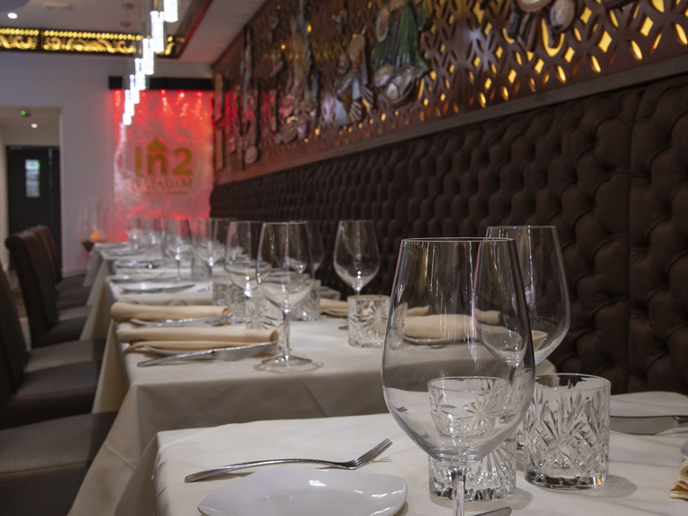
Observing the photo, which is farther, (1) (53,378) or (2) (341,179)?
(2) (341,179)

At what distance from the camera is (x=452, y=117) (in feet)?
9.19

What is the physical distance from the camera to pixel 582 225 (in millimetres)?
1887

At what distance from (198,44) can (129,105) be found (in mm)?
1716

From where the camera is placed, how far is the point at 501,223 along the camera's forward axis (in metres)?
2.28

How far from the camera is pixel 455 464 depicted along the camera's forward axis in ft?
1.65

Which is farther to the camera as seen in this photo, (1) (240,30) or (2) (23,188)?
(2) (23,188)

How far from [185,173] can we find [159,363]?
932 centimetres

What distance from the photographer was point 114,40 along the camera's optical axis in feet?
30.3

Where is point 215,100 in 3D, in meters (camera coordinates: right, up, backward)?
(-1.76, 2.17, -9.97)

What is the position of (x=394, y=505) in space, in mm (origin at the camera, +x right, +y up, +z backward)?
(43, -208, -611)

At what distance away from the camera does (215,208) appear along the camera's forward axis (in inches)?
378

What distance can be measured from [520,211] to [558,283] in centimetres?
144

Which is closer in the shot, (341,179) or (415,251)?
(415,251)

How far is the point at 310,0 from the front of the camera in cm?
514

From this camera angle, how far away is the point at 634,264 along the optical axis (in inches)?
67.4

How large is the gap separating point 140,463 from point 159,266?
2.82 m

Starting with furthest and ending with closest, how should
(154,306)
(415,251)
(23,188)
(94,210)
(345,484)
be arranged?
1. (23,188)
2. (94,210)
3. (154,306)
4. (345,484)
5. (415,251)

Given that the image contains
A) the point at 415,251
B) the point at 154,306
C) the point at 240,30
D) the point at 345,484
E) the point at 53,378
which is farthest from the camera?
the point at 240,30

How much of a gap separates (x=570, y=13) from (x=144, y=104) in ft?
29.0

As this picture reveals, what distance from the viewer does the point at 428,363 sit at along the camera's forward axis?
0.50m

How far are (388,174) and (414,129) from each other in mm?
249

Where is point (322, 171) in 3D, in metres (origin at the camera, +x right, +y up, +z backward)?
(-0.13, 0.54, -4.52)
